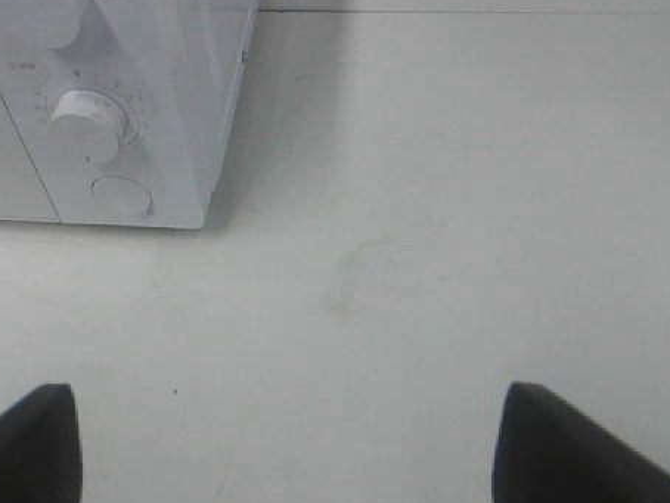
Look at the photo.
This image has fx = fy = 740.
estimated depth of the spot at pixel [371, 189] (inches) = 19.2
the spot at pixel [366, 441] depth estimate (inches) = 15.0
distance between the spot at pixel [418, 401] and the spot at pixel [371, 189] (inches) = 6.0
